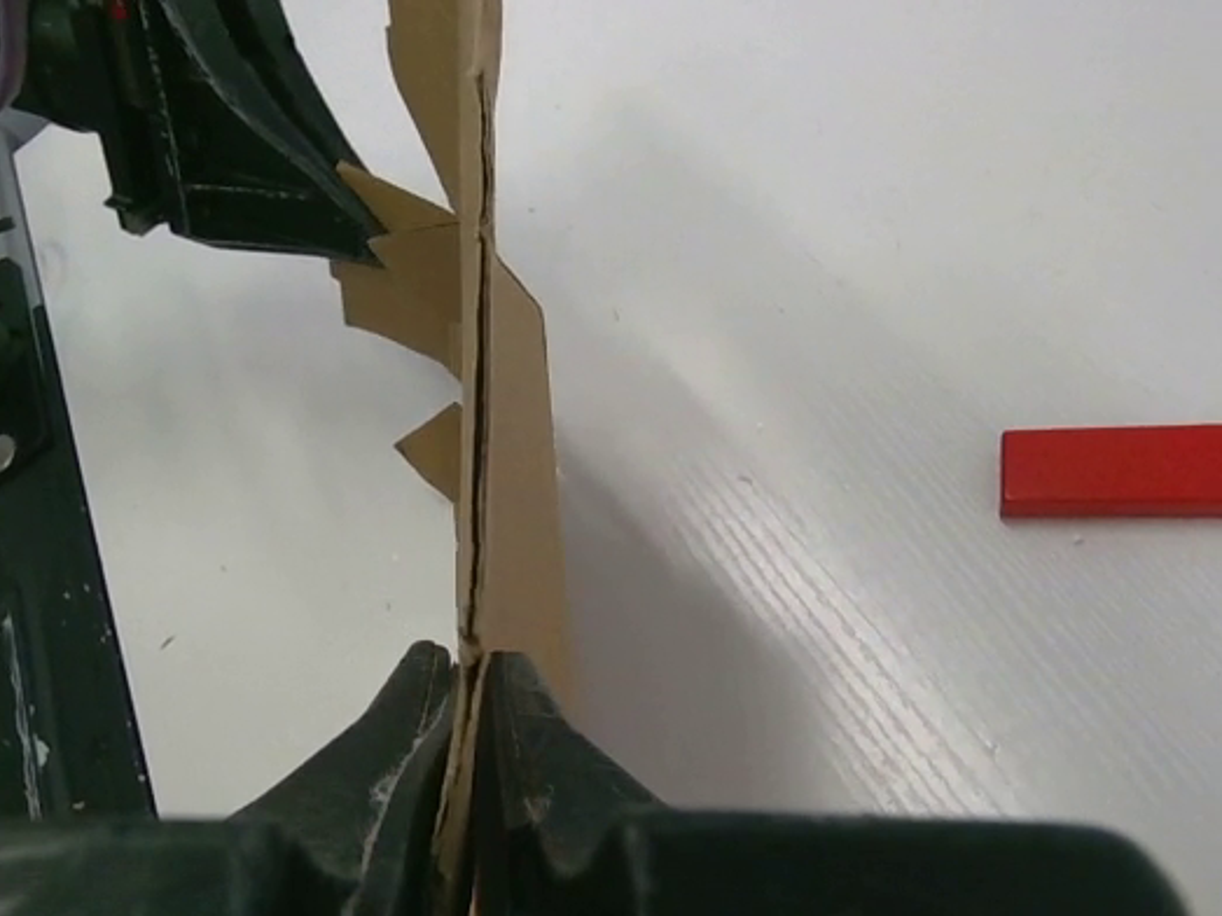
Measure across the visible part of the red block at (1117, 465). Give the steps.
Physical size: about 3.1 cm
Opposite edges: (1117, 427), (1118, 518)
Apparent size = sqrt((1118 - 1117)^2 + (518 - 427)^2) = 91 px
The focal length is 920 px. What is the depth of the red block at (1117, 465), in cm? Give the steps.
Depth = focal length * physical size / apparent size = 920 * 3.1 / 91 = 31.3 cm
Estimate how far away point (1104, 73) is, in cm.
36.8
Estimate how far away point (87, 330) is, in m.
0.60
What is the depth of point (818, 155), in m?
0.41
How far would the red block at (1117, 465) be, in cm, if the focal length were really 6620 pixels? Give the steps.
Depth = focal length * physical size / apparent size = 6620 * 3.1 / 91 = 225.5 cm
